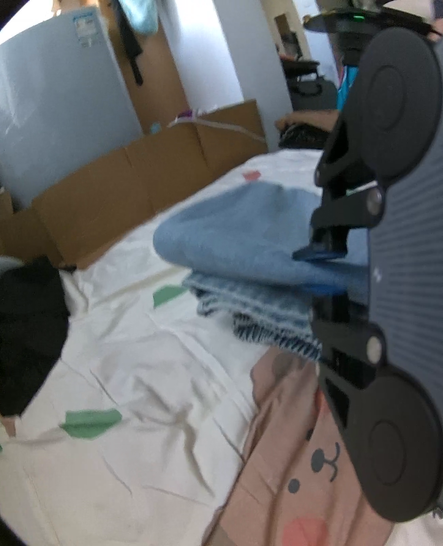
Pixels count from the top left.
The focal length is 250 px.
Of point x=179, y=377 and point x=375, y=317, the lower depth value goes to point x=375, y=317.
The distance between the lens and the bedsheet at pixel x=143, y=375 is 9.1 in.
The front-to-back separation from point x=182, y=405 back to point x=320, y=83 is 28.4 in.
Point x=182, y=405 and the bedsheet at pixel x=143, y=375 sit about 2.3 in from each other.
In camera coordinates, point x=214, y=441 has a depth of 6.6 in.
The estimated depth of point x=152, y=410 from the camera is 7.5 in.
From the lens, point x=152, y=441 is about 6.4 in away.
